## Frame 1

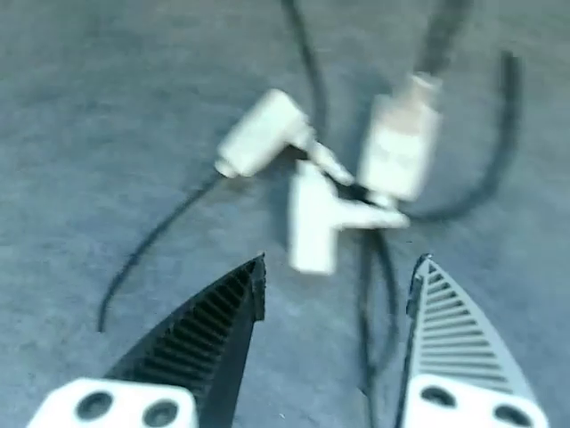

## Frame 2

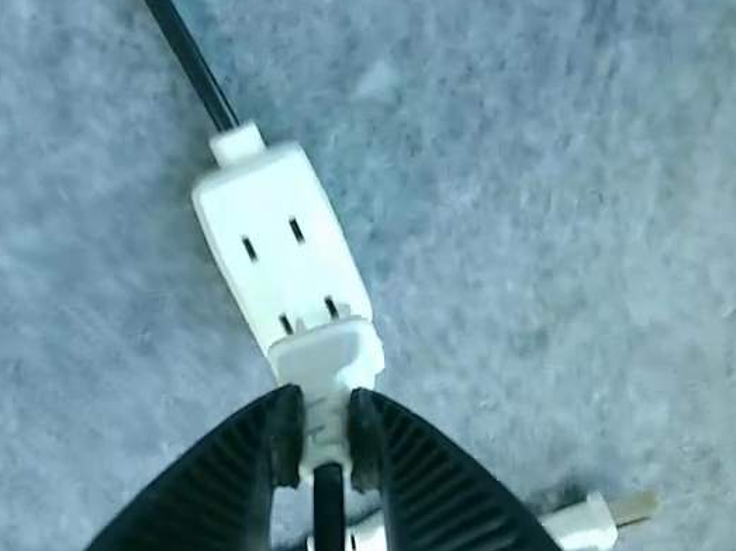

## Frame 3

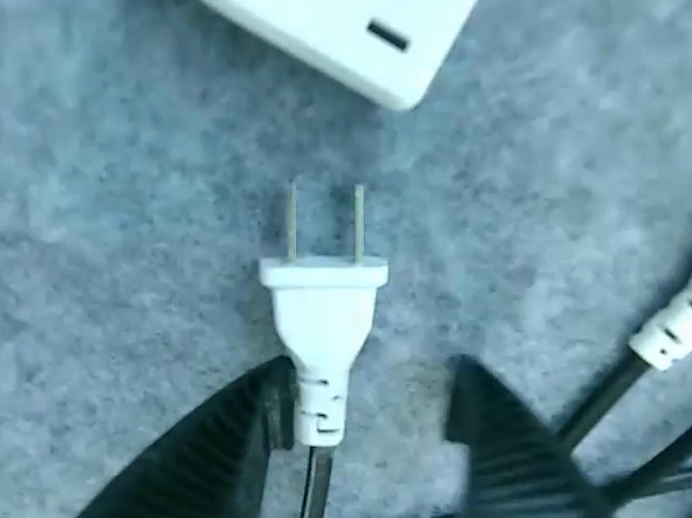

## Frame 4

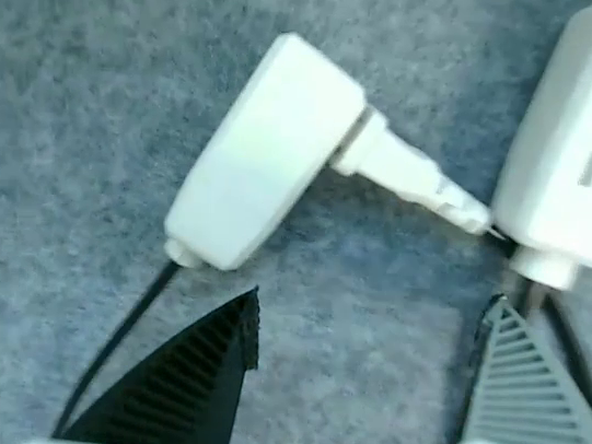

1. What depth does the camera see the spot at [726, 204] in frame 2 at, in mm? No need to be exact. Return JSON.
{"result_mm": 178}
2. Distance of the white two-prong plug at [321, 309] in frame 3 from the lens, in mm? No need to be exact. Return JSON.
{"result_mm": 102}
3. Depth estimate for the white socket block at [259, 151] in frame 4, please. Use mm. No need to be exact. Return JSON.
{"result_mm": 98}
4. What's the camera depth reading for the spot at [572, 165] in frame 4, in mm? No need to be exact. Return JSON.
{"result_mm": 100}
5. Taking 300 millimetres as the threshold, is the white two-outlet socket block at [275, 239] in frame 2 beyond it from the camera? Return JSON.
{"result": false}
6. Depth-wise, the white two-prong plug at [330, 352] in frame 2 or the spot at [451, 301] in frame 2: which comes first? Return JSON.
{"result": "white two-prong plug at [330, 352] in frame 2"}
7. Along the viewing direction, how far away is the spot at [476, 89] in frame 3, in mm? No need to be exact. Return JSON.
{"result_mm": 106}
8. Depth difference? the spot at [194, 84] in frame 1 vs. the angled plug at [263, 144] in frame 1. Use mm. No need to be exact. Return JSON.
{"result_mm": 43}
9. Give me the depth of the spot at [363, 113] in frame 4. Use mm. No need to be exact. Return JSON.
{"result_mm": 98}
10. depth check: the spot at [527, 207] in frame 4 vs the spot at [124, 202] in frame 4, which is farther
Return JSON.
{"result": "spot at [124, 202] in frame 4"}
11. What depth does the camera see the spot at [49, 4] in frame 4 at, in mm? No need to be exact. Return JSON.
{"result_mm": 128}
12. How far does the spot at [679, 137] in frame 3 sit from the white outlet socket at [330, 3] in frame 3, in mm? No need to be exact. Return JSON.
{"result_mm": 71}
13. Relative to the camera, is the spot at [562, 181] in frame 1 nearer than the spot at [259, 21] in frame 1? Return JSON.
{"result": true}
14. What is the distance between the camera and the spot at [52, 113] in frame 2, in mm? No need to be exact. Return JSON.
{"result_mm": 151}
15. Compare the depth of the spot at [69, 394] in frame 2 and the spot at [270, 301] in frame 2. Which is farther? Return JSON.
{"result": "spot at [69, 394] in frame 2"}
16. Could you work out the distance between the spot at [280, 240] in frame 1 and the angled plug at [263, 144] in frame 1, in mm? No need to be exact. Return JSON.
{"result_mm": 62}
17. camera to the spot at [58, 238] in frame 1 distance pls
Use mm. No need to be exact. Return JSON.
{"result_mm": 277}
